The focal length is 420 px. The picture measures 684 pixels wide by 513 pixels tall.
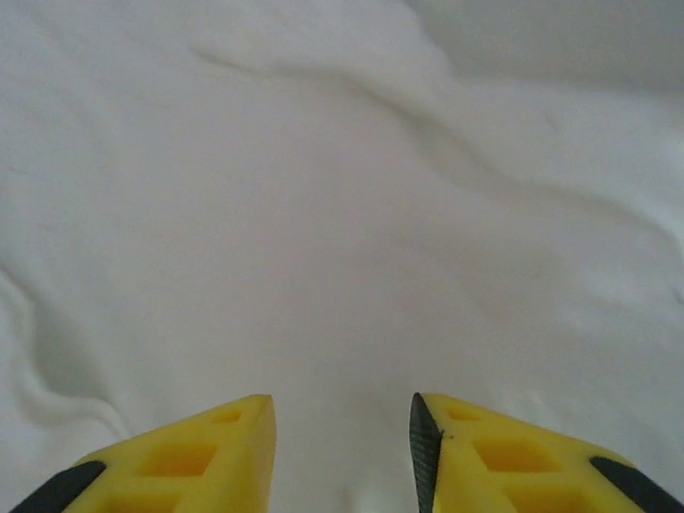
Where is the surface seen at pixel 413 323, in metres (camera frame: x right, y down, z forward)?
(0.023, 0.020, 0.126)

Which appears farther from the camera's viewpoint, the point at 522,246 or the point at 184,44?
the point at 184,44

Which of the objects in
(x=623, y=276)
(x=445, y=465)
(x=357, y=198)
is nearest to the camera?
(x=445, y=465)

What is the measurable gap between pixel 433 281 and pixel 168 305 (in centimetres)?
9.2

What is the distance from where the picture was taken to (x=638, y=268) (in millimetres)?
111

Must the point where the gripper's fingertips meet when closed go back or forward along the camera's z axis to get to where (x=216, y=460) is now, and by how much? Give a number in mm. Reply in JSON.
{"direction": "back", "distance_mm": 28}

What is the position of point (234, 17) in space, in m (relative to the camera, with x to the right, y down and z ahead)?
(-0.039, -0.091, 0.157)

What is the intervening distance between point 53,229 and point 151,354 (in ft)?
0.228

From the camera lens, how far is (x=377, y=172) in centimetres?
13.4

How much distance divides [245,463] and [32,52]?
0.678 ft

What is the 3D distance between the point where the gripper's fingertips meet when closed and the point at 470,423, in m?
0.029

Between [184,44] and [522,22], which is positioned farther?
[184,44]

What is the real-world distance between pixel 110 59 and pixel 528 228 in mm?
173

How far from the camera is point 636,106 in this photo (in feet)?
0.382

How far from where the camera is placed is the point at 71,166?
17.0 centimetres

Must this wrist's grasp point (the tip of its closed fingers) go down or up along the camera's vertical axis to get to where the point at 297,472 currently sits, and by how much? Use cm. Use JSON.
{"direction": "down", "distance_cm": 3.1}

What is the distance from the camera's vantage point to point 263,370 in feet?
0.447

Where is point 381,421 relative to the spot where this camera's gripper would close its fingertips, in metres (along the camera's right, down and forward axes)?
(0.012, 0.014, 0.032)

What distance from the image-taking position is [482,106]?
0.128 m

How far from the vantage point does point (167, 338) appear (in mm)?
147

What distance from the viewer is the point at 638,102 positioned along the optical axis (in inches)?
4.58

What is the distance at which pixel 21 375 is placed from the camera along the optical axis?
0.534ft

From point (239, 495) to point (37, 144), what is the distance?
0.583 feet

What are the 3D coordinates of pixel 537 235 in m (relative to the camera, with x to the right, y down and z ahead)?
(0.057, -0.006, 0.119)

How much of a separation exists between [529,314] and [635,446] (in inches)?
1.60

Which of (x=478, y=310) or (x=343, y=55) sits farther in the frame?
(x=343, y=55)

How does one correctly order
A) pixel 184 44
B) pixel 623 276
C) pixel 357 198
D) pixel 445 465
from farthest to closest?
pixel 184 44
pixel 357 198
pixel 623 276
pixel 445 465
